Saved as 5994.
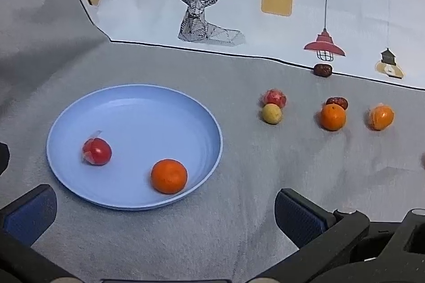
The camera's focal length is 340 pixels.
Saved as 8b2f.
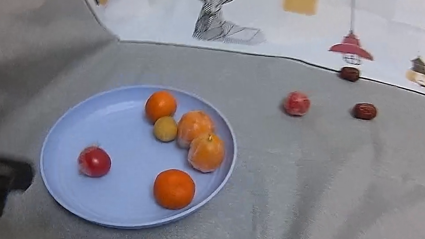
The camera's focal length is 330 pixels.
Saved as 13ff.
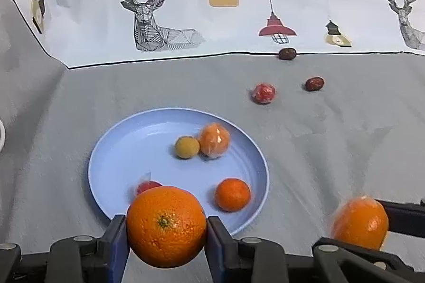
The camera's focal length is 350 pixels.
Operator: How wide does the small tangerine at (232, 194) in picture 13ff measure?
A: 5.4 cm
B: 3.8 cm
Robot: B
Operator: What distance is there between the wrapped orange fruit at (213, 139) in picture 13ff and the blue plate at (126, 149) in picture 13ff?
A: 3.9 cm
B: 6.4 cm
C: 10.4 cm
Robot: C
